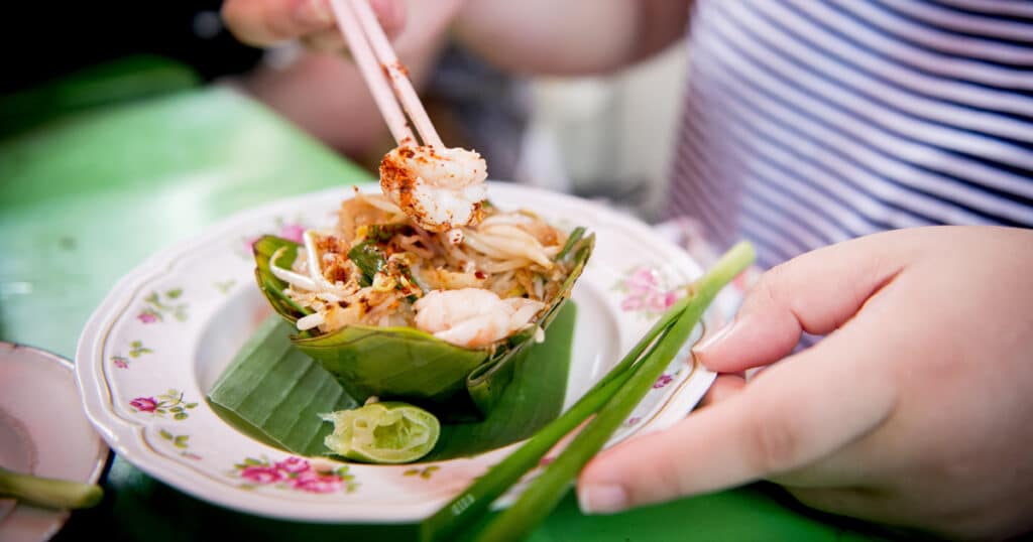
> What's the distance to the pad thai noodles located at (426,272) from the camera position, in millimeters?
I'd say 331 mm.
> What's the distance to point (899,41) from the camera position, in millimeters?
I'd say 427 mm.
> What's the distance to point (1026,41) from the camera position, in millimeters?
I'd say 378 mm.
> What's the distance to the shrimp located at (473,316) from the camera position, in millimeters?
I'd say 299 mm.
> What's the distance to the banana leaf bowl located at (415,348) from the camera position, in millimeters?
I'd say 291 mm.
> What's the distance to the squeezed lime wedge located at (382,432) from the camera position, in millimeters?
I'd say 298 mm.
